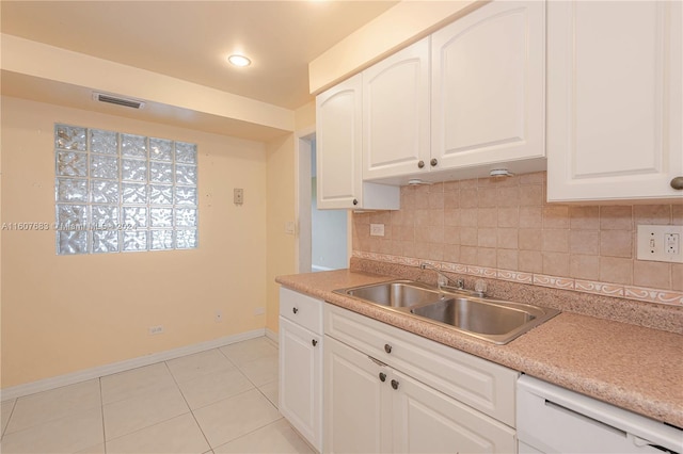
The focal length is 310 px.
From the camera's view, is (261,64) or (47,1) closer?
(47,1)

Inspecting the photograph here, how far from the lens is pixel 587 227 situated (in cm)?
122

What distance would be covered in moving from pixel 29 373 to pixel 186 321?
1.04 meters

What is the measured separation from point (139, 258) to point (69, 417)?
1.15 meters

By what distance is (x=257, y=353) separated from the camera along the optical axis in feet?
9.49

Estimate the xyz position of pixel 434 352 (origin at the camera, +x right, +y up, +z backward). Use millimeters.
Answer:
(316, -425, -1044)

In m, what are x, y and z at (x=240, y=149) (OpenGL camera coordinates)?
(-1.03, 0.79, -3.15)

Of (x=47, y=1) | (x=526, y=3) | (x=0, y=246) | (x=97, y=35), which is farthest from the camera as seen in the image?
(x=0, y=246)

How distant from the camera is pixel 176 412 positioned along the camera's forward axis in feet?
6.56

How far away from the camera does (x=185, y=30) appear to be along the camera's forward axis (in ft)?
5.60

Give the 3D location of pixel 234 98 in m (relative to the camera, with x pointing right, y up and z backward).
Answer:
(-0.89, 1.07, -2.56)

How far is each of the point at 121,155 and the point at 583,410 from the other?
314cm

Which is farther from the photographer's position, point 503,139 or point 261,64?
point 261,64

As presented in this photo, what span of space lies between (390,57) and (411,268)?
1172 mm

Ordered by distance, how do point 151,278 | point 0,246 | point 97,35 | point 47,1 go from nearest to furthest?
1. point 47,1
2. point 97,35
3. point 0,246
4. point 151,278

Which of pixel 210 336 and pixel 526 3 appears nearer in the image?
pixel 526 3

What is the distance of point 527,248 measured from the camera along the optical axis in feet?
4.57

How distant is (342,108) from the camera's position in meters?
1.85

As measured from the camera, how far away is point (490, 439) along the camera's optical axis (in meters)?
0.89

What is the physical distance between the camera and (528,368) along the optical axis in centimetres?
81

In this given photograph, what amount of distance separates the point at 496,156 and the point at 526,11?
1.60 feet

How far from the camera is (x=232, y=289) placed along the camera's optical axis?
3135 mm

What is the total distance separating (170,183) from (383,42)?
219cm
